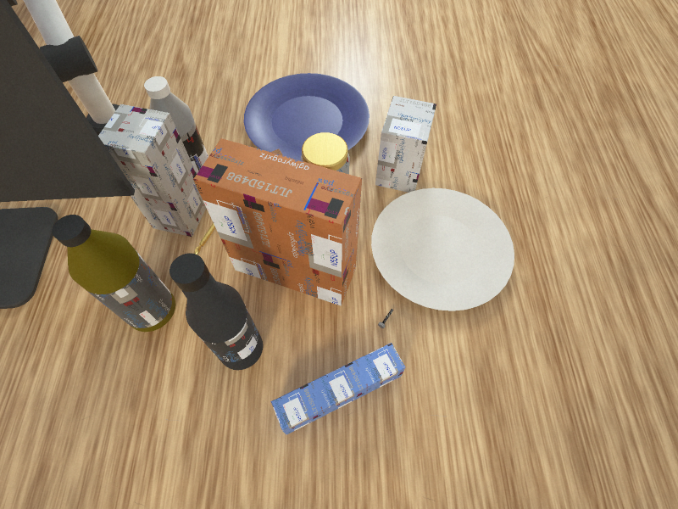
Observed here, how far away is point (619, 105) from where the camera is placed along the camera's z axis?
79.8 centimetres

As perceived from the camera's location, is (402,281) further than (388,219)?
No

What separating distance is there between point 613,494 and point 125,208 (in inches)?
30.29

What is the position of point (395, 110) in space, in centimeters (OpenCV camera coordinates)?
(8.2, -21.0, 62.3)

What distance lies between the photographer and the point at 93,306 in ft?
1.971

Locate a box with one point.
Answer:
(403, 143)

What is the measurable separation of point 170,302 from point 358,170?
0.364m

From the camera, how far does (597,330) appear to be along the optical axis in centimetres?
58.3

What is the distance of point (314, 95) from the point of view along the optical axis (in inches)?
31.70

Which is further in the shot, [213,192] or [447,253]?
[447,253]

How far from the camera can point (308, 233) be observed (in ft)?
1.501

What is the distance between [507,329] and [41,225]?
70.9 cm

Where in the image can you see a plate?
(442,249)

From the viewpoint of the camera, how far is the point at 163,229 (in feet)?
2.160

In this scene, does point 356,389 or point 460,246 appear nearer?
point 356,389

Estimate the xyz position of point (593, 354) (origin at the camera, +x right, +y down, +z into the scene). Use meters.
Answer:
(0.339, 0.133, 0.567)

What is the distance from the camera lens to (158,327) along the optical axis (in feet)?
1.904

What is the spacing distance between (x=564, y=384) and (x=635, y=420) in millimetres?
88

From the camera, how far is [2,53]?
354 mm
